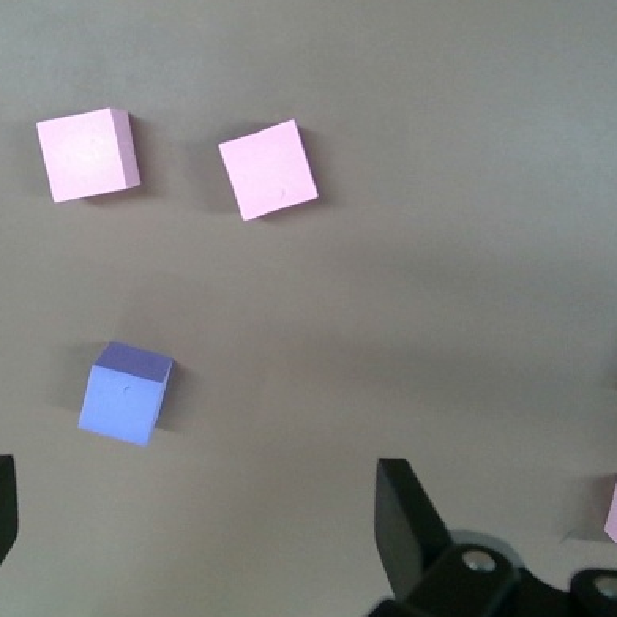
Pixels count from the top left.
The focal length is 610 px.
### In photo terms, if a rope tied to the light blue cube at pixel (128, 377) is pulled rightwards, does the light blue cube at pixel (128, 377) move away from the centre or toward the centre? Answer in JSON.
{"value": "toward the centre"}

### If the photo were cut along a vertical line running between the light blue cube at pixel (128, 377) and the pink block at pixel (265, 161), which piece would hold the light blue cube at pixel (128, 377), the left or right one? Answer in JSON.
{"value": "left"}

